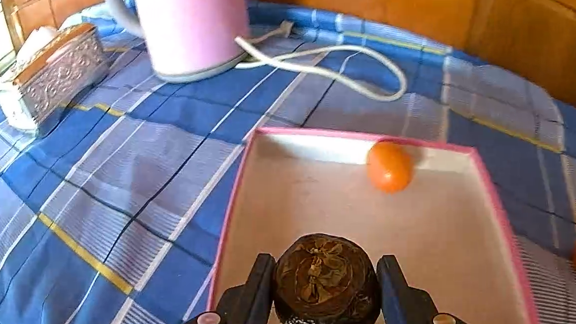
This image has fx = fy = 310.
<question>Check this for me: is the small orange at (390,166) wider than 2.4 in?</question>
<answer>No.</answer>
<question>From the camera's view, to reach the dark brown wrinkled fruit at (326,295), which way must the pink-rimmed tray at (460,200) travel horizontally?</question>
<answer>Left.</answer>
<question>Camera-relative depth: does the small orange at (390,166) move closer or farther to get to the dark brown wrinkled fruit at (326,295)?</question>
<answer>Closer.</answer>
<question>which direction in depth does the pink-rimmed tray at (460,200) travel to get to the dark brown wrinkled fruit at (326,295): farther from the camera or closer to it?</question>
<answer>Closer.</answer>
